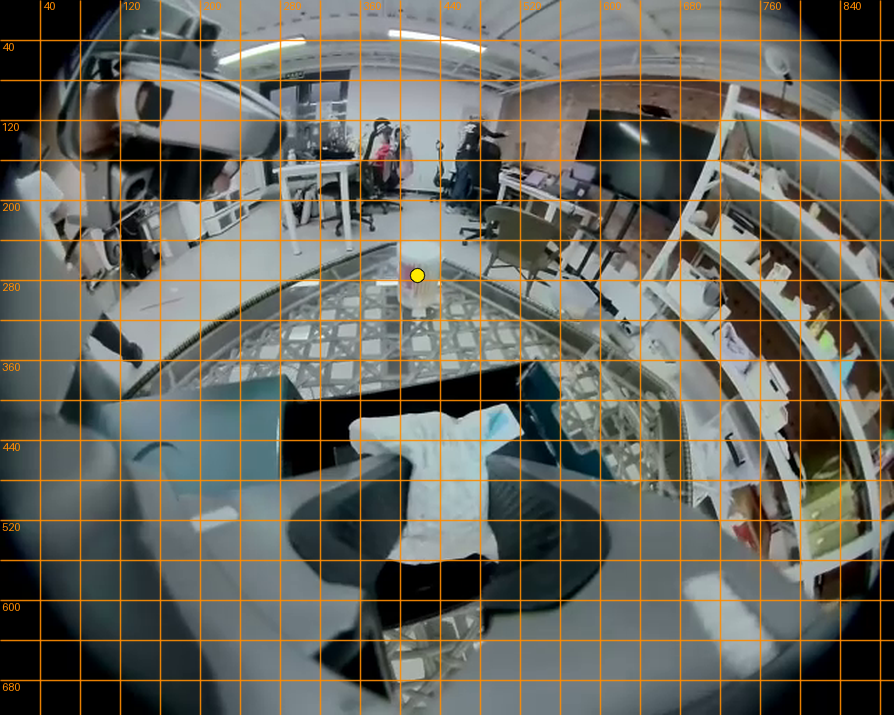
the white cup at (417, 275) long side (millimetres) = 87
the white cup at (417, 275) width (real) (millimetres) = 50
